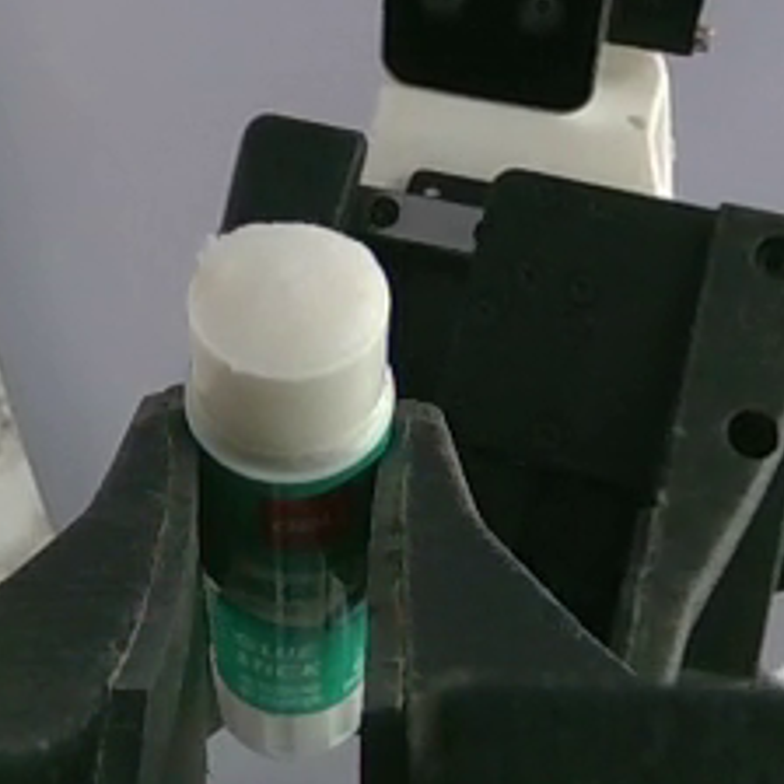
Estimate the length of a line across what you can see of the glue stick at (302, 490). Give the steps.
Physical span ~ 1.4 cm
Opposite edges: (201, 490), (372, 490)
Apparent span = 372 - 201 = 171 px
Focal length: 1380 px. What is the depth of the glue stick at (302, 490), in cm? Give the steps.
Distance = focal length * physical span / apparent span = 1380 * 1.4 / 171 = 11.3 cm
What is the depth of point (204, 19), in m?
0.835
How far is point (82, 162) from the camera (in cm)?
86.3
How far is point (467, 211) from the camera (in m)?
0.252
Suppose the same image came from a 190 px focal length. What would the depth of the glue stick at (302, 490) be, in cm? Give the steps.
Distance = focal length * physical span / apparent span = 190 * 1.4 / 171 = 1.6 cm
